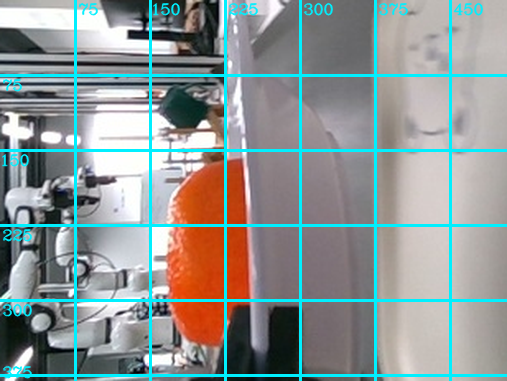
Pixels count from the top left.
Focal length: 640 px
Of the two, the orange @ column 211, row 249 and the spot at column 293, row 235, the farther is the orange @ column 211, row 249.
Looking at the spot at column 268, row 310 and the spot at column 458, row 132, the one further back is the spot at column 458, row 132.
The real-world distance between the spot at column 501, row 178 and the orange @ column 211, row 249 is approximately 0.155 m.
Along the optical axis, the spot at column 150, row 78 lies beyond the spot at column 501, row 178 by 1.213 m.
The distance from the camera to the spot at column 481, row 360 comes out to 0.314 m.
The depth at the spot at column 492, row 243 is 0.300 m.
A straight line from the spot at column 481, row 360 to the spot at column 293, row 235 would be 0.191 m long.
